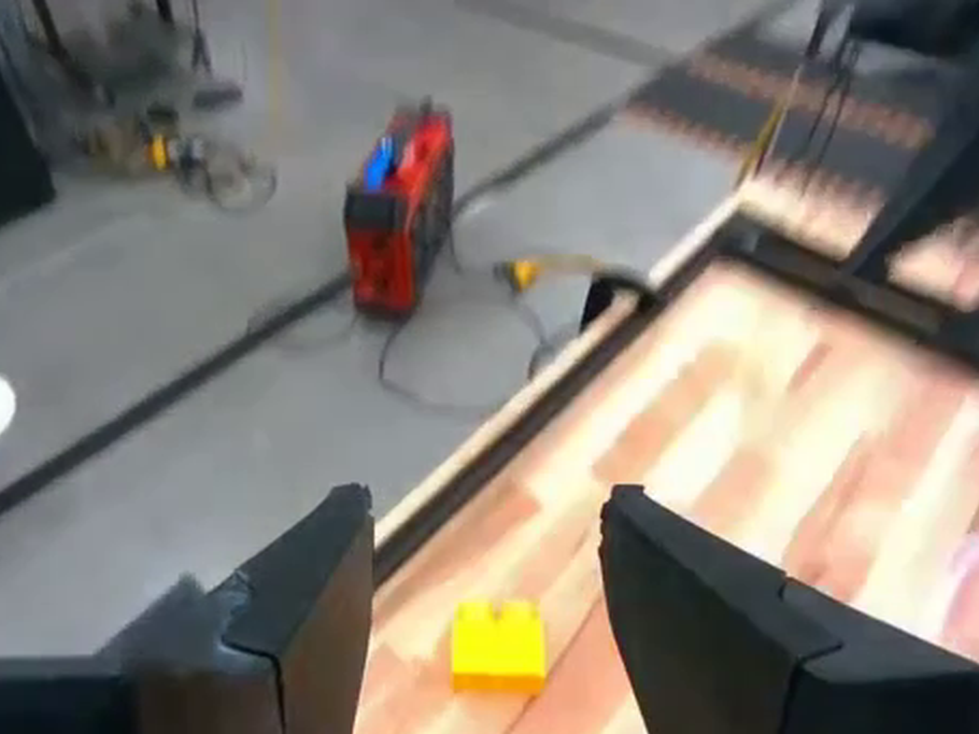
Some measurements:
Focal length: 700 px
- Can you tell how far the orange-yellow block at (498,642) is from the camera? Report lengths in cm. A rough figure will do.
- 48 cm
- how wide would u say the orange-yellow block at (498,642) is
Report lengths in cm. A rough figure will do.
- 6 cm
